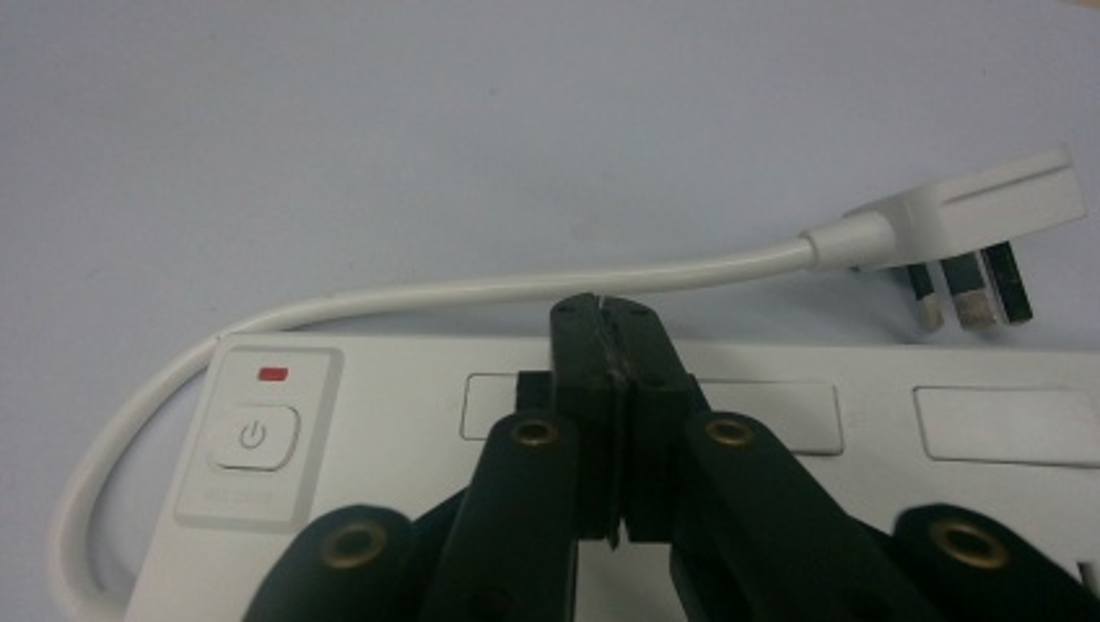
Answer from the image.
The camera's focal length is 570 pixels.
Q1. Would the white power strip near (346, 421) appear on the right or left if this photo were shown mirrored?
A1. Right.

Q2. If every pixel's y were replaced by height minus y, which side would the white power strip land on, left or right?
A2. Left.

